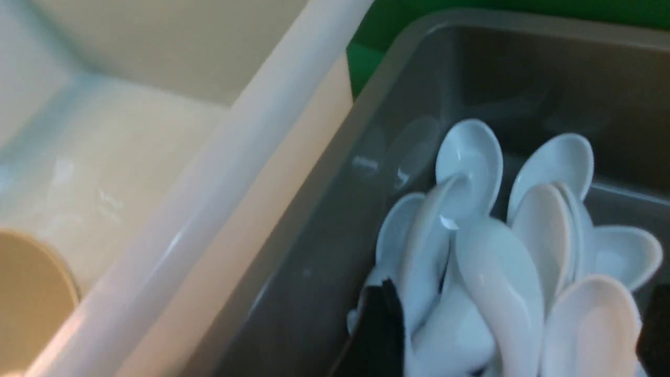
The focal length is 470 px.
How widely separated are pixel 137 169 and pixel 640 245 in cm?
37.3

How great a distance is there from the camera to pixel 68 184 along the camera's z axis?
431mm

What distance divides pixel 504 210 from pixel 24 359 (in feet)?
1.004

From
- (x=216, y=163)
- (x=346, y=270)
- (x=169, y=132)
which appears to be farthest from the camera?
(x=169, y=132)

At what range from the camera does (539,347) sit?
8.73 inches

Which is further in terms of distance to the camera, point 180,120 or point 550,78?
point 180,120

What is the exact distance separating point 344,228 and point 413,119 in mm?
81

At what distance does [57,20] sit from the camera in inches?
16.12

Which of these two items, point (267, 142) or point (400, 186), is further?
point (400, 186)

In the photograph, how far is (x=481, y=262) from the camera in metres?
0.240

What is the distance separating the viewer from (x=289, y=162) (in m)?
0.244

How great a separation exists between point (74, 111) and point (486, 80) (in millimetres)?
408

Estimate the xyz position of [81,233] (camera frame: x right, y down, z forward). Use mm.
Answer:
(-214, 30, 389)

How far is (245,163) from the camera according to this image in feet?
0.652

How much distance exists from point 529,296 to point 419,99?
0.126 metres

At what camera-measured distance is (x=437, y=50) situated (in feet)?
0.914

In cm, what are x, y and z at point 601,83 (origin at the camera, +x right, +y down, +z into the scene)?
(13.9, -6.2, 25.9)

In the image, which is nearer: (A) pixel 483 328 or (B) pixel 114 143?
(A) pixel 483 328

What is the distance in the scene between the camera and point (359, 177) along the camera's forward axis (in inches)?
9.90

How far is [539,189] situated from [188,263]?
177mm

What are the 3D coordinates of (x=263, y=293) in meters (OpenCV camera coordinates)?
(-0.036, 0.043, 0.211)

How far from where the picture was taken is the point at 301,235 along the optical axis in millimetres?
222

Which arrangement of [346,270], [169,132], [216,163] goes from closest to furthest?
[216,163], [346,270], [169,132]
